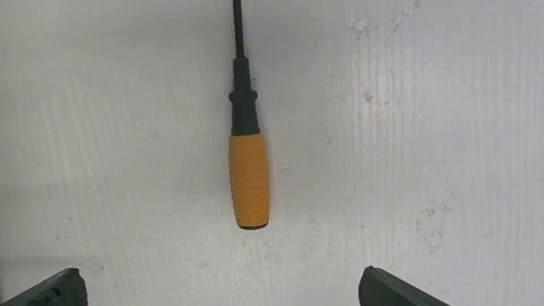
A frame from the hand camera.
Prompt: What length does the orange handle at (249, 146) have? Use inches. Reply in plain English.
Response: End to end, the orange handle at (249, 146) spans about 2.1 in.

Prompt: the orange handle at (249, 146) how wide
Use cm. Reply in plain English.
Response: The breadth of the orange handle at (249, 146) is about 2.2 cm.

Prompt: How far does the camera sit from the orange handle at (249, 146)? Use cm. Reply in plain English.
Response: In this image, the depth of the orange handle at (249, 146) is roughly 26.8 cm.

